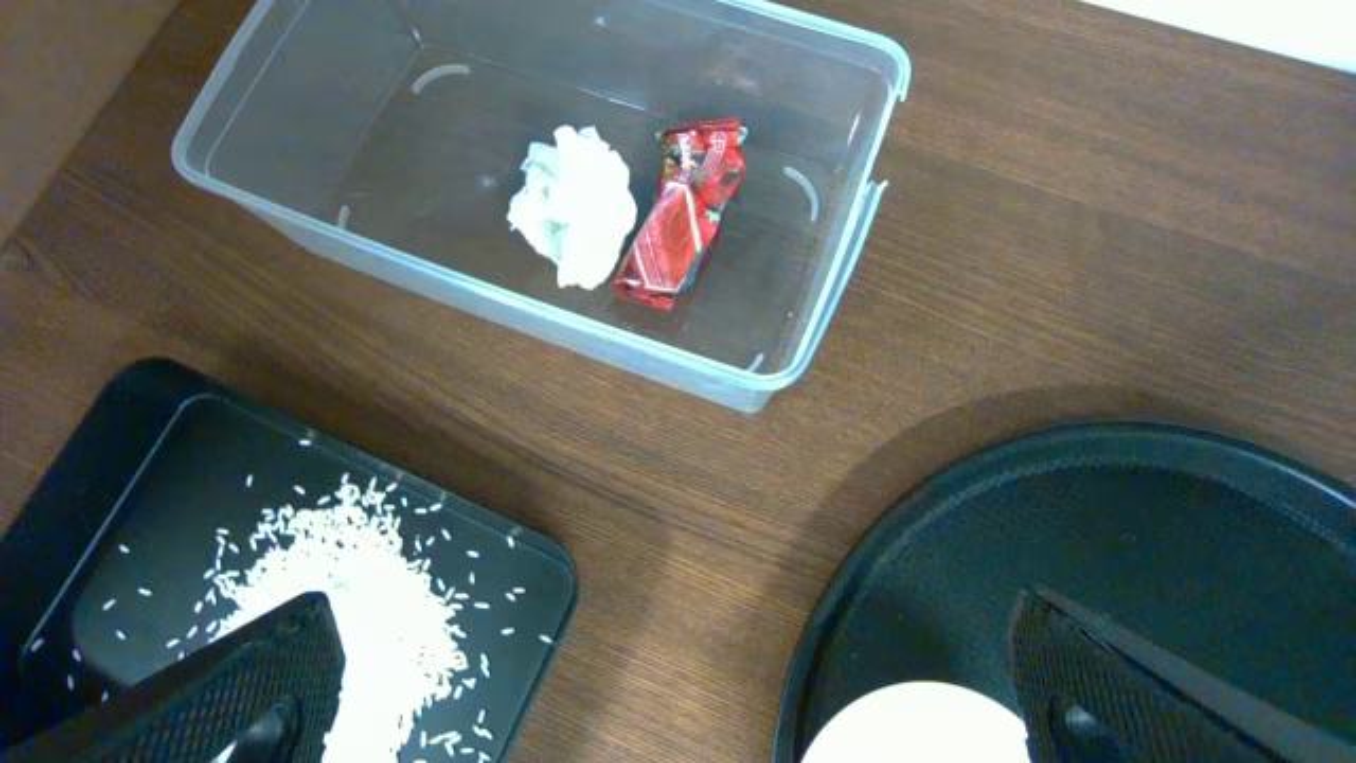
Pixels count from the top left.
Question: Write the position of the red snack wrapper relative to the camera as x, y, z, in inches, using the axes x right, y up, z backward.
Answer: (0.6, 5.1, -15.5)

Question: Suppose the camera sits at the origin with axes x right, y up, z backward. Where, in inches, is the tissue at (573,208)?
Answer: (-2.3, 3.7, -14.7)

